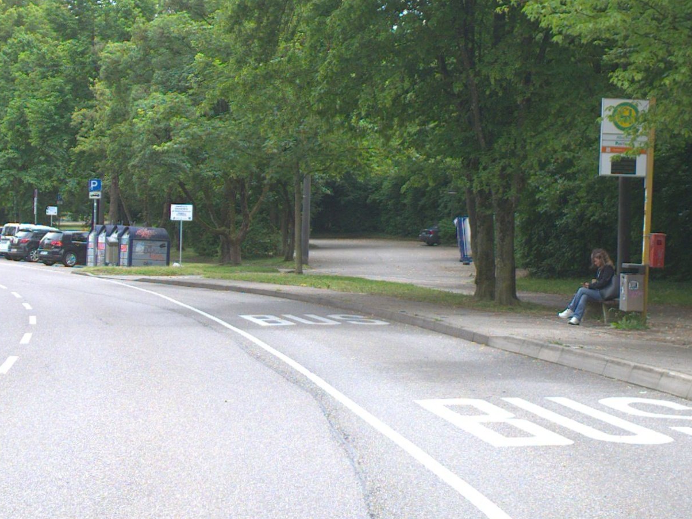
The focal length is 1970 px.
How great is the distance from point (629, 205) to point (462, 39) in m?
12.9

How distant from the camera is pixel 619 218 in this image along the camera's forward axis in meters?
55.8

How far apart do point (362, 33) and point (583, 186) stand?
1931 centimetres

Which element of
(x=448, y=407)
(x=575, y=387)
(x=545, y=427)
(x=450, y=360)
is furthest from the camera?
(x=450, y=360)

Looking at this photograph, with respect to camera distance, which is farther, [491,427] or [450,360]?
[450,360]

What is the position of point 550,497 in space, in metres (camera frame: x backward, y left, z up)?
(-11.37, -1.17, -1.36)

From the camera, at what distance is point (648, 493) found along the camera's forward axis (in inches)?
457

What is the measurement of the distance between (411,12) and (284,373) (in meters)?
17.2

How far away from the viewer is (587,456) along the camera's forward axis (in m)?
13.4

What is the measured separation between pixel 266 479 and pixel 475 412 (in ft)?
15.2

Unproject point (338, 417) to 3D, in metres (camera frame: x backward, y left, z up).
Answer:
(-16.09, 0.06, -1.28)

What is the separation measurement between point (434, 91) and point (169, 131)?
73.3ft

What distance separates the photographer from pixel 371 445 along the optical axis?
14050 mm

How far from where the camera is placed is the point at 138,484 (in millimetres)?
11681

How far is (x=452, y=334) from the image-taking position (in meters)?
28.2

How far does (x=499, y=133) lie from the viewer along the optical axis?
1512 inches

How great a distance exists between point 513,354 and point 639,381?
422cm

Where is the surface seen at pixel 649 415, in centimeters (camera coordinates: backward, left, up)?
(-1636, -250, -128)

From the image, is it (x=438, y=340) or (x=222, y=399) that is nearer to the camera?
(x=222, y=399)

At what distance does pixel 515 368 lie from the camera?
70.7ft

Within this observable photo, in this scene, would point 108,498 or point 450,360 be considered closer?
point 108,498

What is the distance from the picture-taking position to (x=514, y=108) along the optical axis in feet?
127

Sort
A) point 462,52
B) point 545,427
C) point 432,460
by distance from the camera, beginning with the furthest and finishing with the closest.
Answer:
point 462,52
point 545,427
point 432,460
